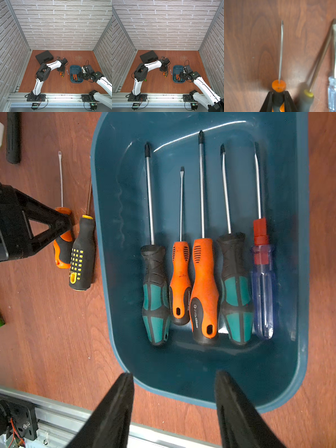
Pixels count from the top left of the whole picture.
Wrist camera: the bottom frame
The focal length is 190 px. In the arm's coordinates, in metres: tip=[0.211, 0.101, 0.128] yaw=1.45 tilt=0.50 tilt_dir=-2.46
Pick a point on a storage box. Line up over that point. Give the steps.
Storage box: pixel (303, 257)
Spot straight below the gripper: (214, 322)
Gap right in the image ≈ 0.060 m
Gap up in the image ≈ 0.060 m
Image right, in the arm's axes = (cos(yaw), sin(yaw)) = (cos(1.45), sin(1.45)) = (0.121, 0.993)
Image up, in the arm's axes = (-sin(yaw), cos(yaw)) = (-0.993, 0.121)
Move = gap right · image right + gap up · image up = 0.060 · (0.121, 0.993) + 0.060 · (-0.993, 0.121) = (-0.052, 0.067) m
New position = tip + move = (0.211, 0.101) + (-0.052, 0.067) = (0.159, 0.168) m
Length of the move = √((-0.052)² + 0.067²) = 0.085 m
Lined up already (within 0.02 m)? 0.085 ≥ 0.02, so no
